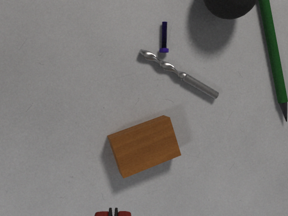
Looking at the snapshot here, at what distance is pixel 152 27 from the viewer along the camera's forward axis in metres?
0.239

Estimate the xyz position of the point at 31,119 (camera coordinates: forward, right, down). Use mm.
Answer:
(223, -76, 7)

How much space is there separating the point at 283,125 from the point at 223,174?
67mm

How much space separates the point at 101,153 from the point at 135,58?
7.3cm

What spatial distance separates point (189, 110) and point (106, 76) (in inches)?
2.72

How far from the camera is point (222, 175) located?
26.4 centimetres

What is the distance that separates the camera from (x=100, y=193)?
239 mm

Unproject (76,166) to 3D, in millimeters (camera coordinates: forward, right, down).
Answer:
(233, -47, 41)

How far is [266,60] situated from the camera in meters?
0.266

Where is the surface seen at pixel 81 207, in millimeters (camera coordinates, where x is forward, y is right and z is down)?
(237, -45, 72)

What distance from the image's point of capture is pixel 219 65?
0.255 meters

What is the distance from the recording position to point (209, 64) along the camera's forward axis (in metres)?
0.253

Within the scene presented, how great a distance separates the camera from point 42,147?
0.226 meters

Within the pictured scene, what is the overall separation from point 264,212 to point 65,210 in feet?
0.541

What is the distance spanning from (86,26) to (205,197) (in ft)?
0.524

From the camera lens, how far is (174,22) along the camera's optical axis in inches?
9.56

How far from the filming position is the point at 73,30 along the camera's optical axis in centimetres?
22.5
